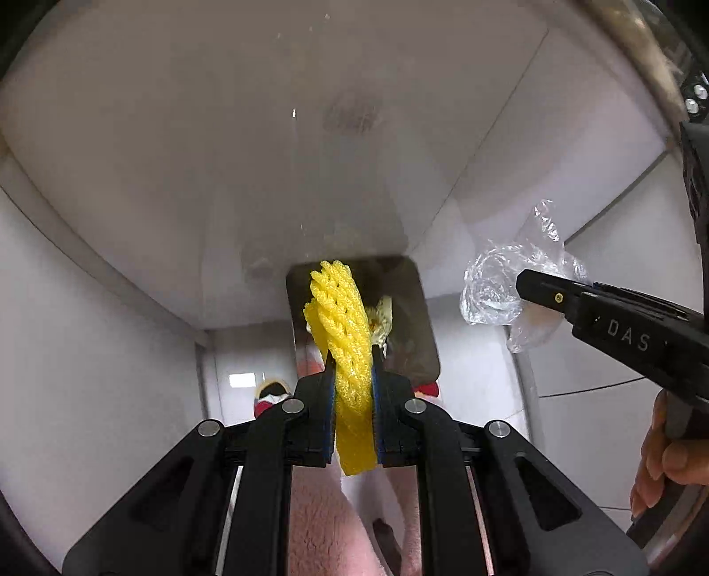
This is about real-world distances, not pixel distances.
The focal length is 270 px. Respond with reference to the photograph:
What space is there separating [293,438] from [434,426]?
0.04 m

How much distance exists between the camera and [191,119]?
0.442 feet

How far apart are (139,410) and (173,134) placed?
37.5cm

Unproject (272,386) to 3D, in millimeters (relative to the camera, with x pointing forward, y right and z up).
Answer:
(612, -202, -245)

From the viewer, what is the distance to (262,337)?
0.67 meters

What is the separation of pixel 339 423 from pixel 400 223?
0.28 m

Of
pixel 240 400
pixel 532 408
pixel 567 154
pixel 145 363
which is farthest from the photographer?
pixel 532 408

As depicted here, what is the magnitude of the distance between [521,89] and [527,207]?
0.24 meters

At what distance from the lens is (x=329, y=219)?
29.5cm

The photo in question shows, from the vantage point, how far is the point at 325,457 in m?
0.06

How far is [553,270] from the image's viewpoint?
0.14 meters

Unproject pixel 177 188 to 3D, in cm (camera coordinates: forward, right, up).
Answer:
(18.9, -15.4, 8.4)

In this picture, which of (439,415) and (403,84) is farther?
(403,84)

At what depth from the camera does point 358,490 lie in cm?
54.7

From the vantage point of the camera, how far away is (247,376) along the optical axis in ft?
2.05

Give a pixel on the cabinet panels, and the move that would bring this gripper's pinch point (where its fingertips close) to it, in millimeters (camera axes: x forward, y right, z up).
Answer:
(177,154), offset (26, -135, 134)

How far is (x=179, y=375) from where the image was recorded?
1.400 feet

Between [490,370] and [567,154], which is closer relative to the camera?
[567,154]

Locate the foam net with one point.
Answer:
(348, 354)
